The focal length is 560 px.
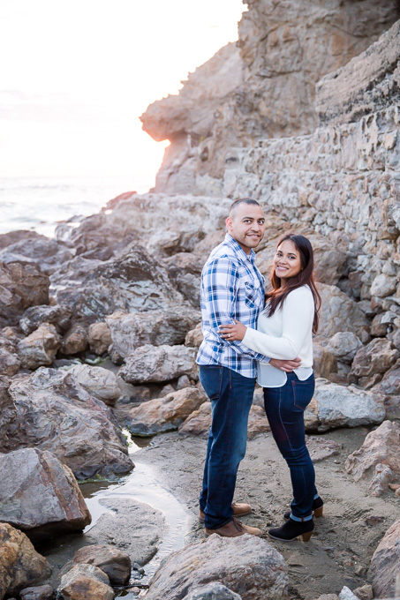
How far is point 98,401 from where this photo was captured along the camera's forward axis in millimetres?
4949

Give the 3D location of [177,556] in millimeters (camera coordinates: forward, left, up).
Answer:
(2598, 107, -1198)

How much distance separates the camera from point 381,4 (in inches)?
675

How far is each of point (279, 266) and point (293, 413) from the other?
81 cm

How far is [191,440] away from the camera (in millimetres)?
4789

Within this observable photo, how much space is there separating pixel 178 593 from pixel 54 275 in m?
11.5

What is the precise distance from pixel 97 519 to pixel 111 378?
2306 millimetres

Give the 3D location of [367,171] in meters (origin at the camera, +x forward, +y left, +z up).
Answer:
(7.05, -2.13, 1.63)

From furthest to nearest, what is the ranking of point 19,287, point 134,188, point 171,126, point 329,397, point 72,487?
point 134,188
point 171,126
point 19,287
point 329,397
point 72,487

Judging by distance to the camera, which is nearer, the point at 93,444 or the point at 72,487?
the point at 72,487

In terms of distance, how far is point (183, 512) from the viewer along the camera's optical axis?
362 cm

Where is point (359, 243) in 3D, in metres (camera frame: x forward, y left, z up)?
(7.36, -2.11, 0.75)

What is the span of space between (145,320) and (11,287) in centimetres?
265

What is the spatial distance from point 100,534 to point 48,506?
1.37 ft

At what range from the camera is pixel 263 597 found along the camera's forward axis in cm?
233

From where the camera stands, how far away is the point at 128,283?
28.9 ft

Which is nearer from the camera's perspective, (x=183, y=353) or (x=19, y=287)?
(x=183, y=353)

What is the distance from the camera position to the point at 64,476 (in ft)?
10.7

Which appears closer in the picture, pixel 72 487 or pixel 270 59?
pixel 72 487

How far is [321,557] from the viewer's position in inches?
117

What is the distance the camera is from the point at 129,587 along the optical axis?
2.80 meters

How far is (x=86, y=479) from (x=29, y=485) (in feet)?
3.39

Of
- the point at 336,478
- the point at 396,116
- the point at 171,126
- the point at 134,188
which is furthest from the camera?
the point at 134,188
